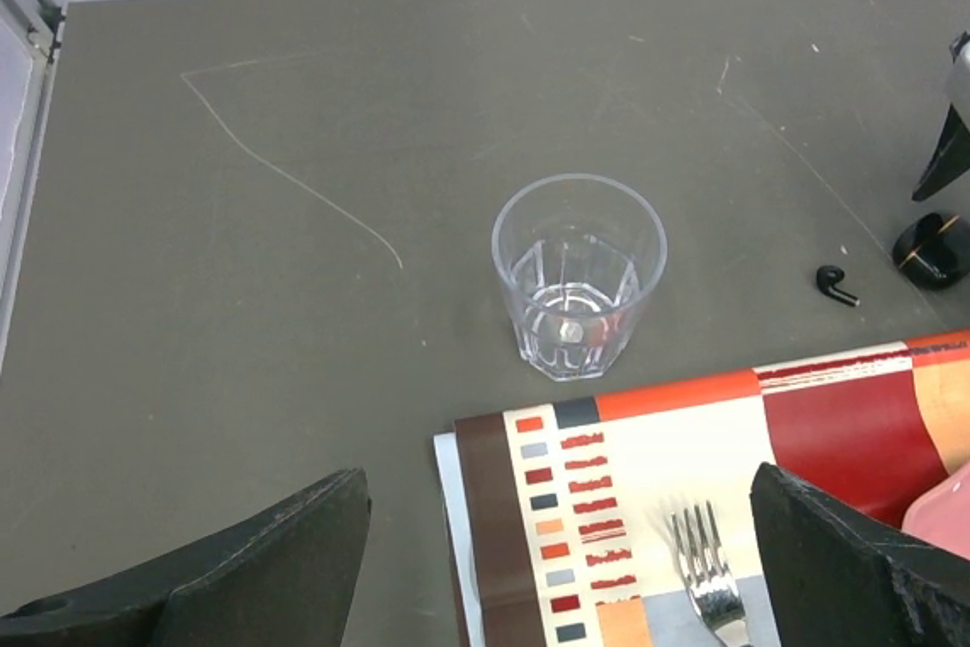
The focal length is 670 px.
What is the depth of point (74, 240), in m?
0.418
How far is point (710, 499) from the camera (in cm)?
35.6
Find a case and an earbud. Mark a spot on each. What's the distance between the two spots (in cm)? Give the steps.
Case: pixel (936, 251), depth ≈ 40.4 cm
Earbud: pixel (833, 283), depth ≈ 40.9 cm
Difference across the image ≈ 6.5 cm
Depth difference = 40.9 - 40.4 = 0.5 cm
Distance = sqrt(difference across the image^2 + depth difference^2) = sqrt(6.5^2 + 0.5^2) = 6.5 cm
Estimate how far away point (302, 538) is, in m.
0.114
